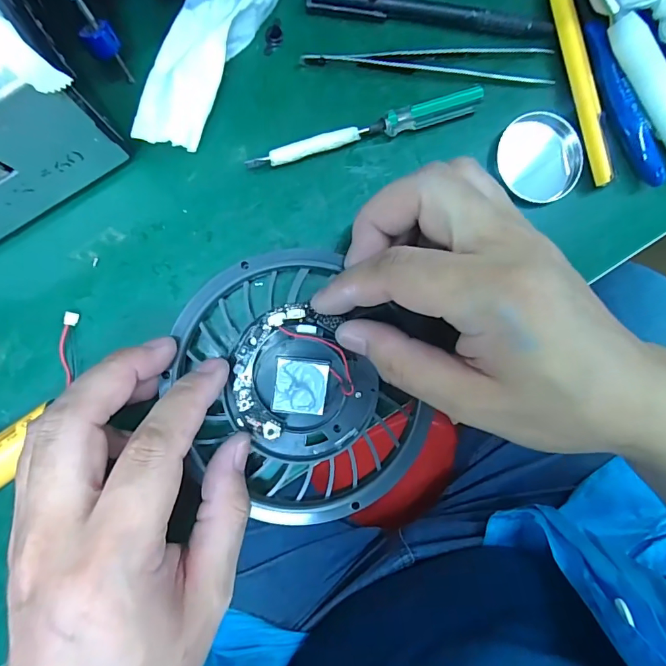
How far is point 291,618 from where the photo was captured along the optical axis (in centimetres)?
34.9

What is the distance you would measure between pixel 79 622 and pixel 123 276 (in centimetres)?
15.2

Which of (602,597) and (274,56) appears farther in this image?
(602,597)

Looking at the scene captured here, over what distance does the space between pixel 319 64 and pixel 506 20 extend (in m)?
0.101

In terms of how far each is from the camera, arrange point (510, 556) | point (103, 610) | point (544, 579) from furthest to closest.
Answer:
point (510, 556), point (544, 579), point (103, 610)

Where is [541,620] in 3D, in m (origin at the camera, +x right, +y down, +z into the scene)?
(0.132, 0.183, 0.273)

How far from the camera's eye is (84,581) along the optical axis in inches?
5.64

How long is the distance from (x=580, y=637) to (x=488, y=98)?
31.2 centimetres

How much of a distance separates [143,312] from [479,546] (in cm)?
32.9

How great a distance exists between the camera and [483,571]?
335 mm

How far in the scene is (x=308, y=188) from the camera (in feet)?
0.757

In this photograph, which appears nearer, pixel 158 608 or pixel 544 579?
pixel 158 608

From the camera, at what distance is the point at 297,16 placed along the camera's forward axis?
22.8 centimetres

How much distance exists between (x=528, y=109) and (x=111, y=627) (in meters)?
0.302

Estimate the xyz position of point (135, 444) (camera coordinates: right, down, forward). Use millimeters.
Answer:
(-74, 41, 160)

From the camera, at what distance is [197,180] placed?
0.225 metres

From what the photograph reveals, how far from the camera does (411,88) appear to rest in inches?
9.17

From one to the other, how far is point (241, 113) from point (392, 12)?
0.095 metres

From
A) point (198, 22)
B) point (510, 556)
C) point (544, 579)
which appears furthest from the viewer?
point (510, 556)

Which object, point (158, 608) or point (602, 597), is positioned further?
point (602, 597)

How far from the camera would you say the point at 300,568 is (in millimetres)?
364

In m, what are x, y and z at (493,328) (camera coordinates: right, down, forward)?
(0.058, -0.002, 0.157)

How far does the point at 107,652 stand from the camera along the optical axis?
0.476 ft
